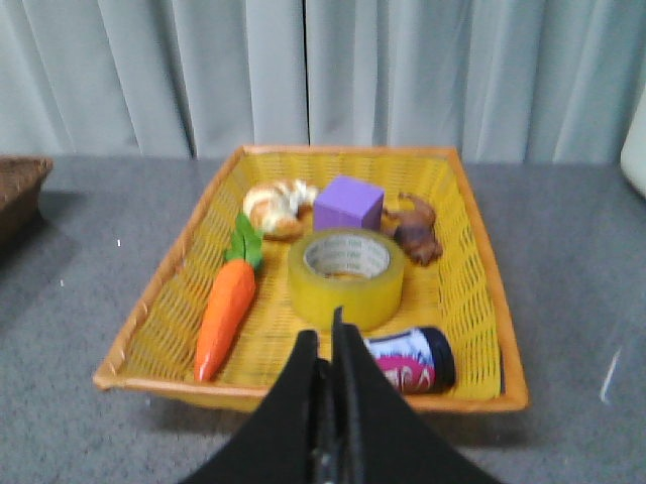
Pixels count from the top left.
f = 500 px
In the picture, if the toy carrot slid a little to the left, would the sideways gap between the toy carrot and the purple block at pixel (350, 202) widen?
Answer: yes
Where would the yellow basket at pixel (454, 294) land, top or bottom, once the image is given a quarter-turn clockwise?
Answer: bottom
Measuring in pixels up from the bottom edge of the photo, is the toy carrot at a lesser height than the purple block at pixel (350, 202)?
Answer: yes
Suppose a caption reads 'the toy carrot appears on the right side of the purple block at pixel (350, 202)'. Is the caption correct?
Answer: no
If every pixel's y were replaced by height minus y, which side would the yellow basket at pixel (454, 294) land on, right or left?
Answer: right
